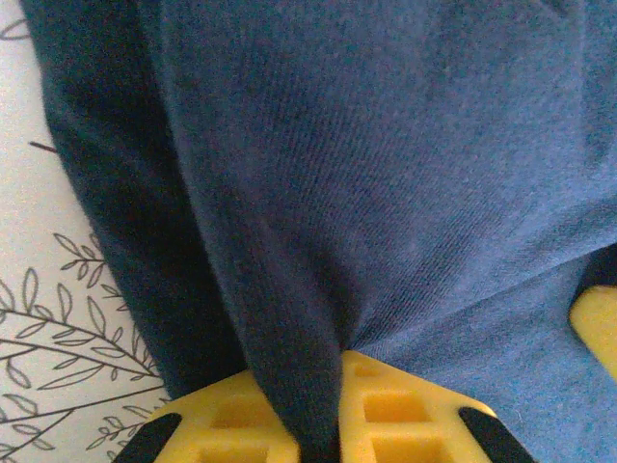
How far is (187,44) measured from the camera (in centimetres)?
6.3

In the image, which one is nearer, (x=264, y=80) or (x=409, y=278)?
(x=264, y=80)

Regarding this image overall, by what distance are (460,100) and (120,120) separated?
2.74 inches

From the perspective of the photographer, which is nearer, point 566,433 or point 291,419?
point 291,419

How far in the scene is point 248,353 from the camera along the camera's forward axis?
67mm

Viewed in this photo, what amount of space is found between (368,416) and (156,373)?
0.045 metres

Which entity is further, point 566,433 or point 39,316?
point 566,433

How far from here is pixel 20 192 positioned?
0.197 feet

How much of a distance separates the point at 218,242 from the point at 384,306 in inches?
1.75

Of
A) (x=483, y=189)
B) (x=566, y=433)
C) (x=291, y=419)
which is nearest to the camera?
(x=291, y=419)

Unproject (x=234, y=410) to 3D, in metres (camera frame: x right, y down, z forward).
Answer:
(-0.014, 0.033, 0.069)

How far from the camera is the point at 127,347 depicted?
0.074m

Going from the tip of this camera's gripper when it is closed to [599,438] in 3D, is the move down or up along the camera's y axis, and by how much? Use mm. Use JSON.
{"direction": "down", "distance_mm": 47}

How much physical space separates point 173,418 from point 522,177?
94 millimetres

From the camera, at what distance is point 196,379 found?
3.10 inches

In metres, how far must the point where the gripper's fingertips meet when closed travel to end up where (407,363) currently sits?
0.025

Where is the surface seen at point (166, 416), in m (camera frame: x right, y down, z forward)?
(-0.025, 0.031, 0.063)

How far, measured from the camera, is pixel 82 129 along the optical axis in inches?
2.46

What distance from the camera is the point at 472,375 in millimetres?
111

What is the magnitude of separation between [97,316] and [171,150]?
3.4 cm

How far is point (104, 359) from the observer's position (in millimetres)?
71

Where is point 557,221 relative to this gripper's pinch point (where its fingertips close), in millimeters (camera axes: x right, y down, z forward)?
(68, -37, 12)

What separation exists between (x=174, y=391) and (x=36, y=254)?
3.8 cm

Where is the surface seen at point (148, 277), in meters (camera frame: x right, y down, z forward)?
(-0.031, 0.009, 0.071)

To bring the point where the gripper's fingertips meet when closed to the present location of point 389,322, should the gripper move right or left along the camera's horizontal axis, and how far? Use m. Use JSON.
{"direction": "right", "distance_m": 0.017}

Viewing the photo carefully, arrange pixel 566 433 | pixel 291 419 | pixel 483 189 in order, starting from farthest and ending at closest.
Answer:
pixel 566 433 → pixel 483 189 → pixel 291 419

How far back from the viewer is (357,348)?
0.091 metres
